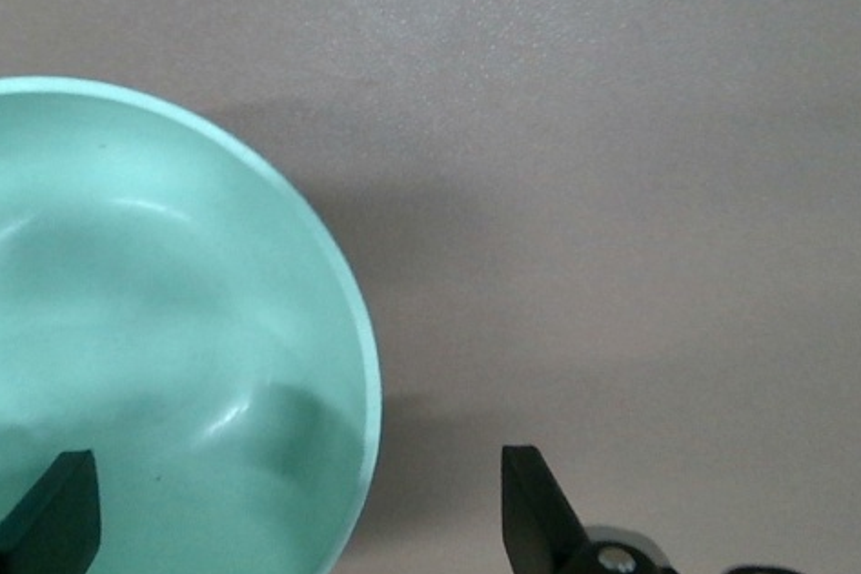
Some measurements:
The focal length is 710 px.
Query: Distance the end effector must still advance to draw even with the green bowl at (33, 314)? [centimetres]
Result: 2.5 centimetres
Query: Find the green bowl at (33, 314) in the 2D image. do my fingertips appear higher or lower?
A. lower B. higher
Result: A
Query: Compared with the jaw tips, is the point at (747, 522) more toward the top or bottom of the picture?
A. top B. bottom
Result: B
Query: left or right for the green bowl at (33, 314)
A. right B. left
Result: B
